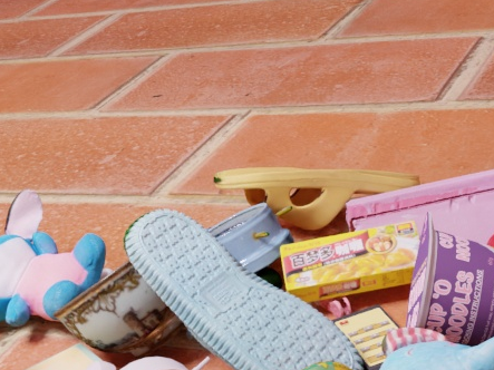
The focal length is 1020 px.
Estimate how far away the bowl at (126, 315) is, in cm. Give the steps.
Edge pixels: (78, 338), (146, 281)
True size ≈ 9.6 cm
Size in pixels = √((146 - 78)² + (338 - 281)²) = 89 px
Depth = focal length · true size / size in pixels = 1020 · 9.6 / 89 = 110.0 cm
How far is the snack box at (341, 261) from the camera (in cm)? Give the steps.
Edge pixels: (282, 277), (417, 251)
True size ≈ 15.0 cm
Size in pixels = √((417 - 282)² + (277 - 251)²) = 137 px
Depth = focal length · true size / size in pixels = 1020 · 15.0 / 137 = 111.7 cm
